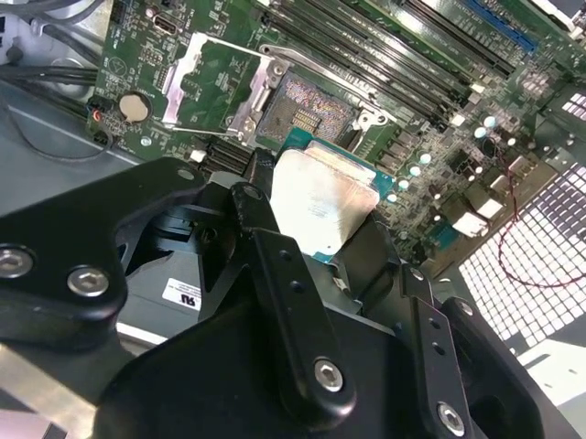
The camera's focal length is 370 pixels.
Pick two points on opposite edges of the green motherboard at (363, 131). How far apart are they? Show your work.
Physical size: about 33.1 cm
Opposite edges: (91, 131), (535, 131)
Apparent size = 535 - 91 = 444 px
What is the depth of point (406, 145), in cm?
27.2
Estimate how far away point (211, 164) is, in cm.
28.4
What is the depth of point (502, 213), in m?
0.28
